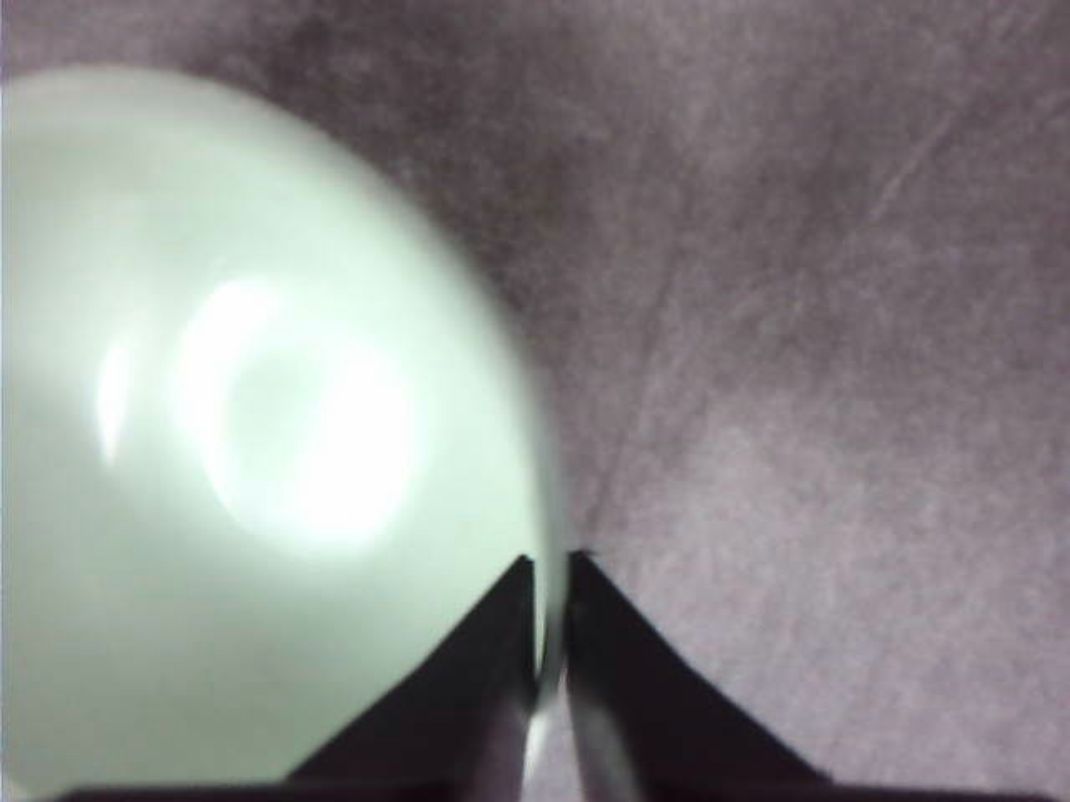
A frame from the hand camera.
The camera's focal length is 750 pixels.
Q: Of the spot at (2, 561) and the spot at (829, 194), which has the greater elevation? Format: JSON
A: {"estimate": "spot at (2, 561)"}
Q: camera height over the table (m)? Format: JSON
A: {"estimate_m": 0.151}
